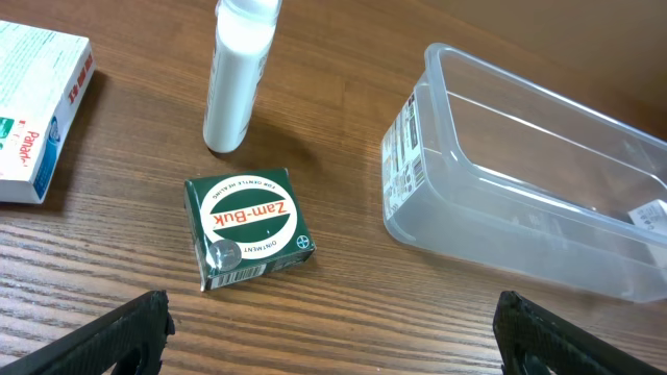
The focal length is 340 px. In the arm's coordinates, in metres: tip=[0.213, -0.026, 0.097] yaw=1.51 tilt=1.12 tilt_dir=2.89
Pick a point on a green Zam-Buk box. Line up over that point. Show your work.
Green Zam-Buk box: at (251, 235)
Where the gripper would land: (257, 364)
Gap right in the image ≈ -0.017 m
Gap up in the image ≈ 0.060 m
Image right, in the arm's axes = (cos(yaw), sin(yaw)) = (cos(1.51), sin(1.51)) = (0.061, 0.998)
Image up, in the arm's axes = (-sin(yaw), cos(yaw)) = (-0.998, 0.061)
Move = gap right · image right + gap up · image up = -0.017 · (0.061, 0.998) + 0.060 · (-0.998, 0.061) = (-0.061, -0.013) m
New position = tip + move = (0.213, -0.026) + (-0.061, -0.013) = (0.152, -0.039) m
Distance to move = √((-0.061)² + (-0.013)²) = 0.062 m
Lined up before the move (within 0.02 m)? 0.062 ≥ 0.02, so no
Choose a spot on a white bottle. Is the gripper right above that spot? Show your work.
White bottle: at (246, 16)
Where the gripper would land: (257, 364)
Gap right in the image ≈ -0.045 m
Gap up in the image ≈ 0.150 m
Image right, in the arm's axes = (cos(yaw), sin(yaw)) = (cos(1.51), sin(1.51)) = (0.061, 0.998)
Image up, in the arm's axes = (-sin(yaw), cos(yaw)) = (-0.998, 0.061)
Move = gap right · image right + gap up · image up = -0.045 · (0.061, 0.998) + 0.150 · (-0.998, 0.061) = (-0.152, -0.036) m
New position = tip + move = (0.213, -0.026) + (-0.152, -0.036) = (0.061, -0.062) m
Distance to move = √((-0.152)² + (-0.036)²) = 0.156 m
Lined up (within 0.02 m)? 0.156 ≥ 0.02, so no
